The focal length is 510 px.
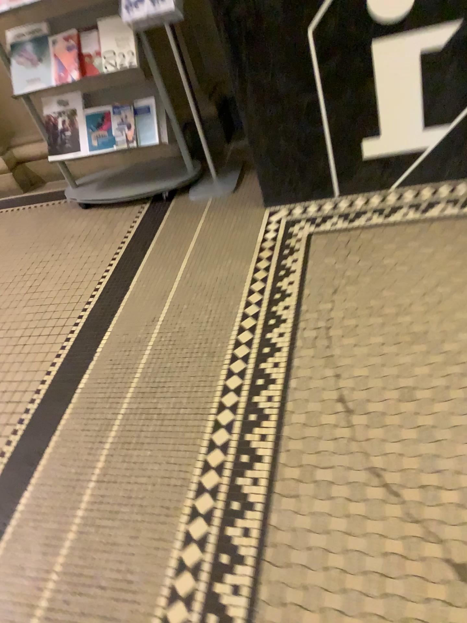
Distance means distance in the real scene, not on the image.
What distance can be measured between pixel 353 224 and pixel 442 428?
90 cm

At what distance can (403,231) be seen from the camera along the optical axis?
1779 mm

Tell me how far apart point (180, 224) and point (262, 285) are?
2.10ft

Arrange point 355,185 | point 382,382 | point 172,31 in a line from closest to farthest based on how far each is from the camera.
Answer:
point 382,382
point 355,185
point 172,31

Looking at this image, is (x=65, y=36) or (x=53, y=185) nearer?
(x=65, y=36)

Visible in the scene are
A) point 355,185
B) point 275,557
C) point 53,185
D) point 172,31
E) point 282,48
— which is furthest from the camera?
point 53,185

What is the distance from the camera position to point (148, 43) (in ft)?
8.18

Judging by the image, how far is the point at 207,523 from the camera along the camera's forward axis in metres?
1.23

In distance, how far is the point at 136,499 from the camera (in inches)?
52.4

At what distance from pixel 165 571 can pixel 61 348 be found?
0.97 metres

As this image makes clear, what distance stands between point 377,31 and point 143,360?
4.28 ft

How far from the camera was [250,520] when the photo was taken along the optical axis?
1204 mm

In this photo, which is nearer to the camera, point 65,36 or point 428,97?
point 428,97

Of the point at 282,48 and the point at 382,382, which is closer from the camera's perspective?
the point at 382,382

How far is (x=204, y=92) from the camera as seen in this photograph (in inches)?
107

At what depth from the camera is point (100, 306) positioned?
1.99m

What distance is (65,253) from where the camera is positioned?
2393 mm

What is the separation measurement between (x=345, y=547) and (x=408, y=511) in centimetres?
16

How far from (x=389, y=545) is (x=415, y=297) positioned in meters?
0.74

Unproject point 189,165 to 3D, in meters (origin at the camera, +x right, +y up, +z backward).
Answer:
(-0.21, 0.68, -2.52)

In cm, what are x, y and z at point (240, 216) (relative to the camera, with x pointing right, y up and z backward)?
(4, 37, -217)

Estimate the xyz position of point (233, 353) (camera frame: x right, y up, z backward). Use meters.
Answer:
(0.00, -0.15, -1.60)

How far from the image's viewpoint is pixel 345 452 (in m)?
1.25
